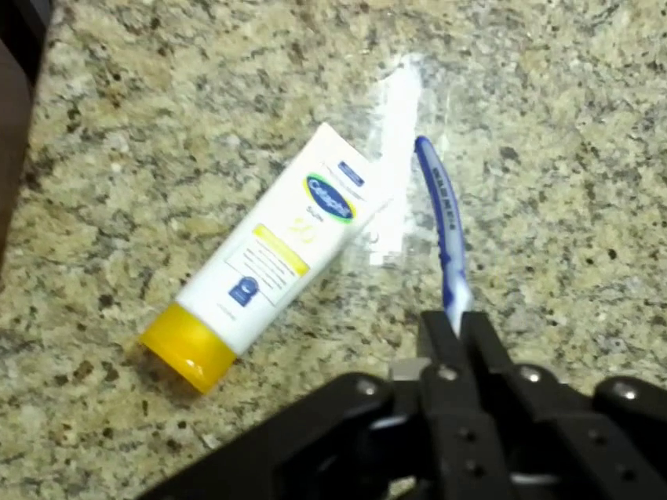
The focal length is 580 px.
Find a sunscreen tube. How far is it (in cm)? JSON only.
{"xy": [322, 198], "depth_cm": 32.6}
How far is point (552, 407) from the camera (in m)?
0.114
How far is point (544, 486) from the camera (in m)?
0.096
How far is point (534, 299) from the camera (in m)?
0.363
